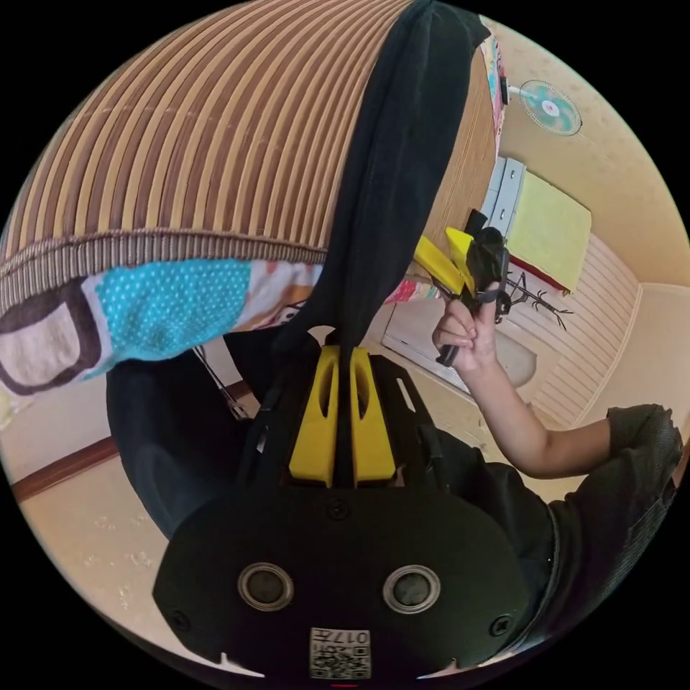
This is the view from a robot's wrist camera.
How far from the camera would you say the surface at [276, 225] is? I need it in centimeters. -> approx. 13.3 centimeters
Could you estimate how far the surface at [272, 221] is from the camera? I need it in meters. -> approx. 0.128 meters
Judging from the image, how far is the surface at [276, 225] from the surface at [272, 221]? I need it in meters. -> approx. 0.005 meters
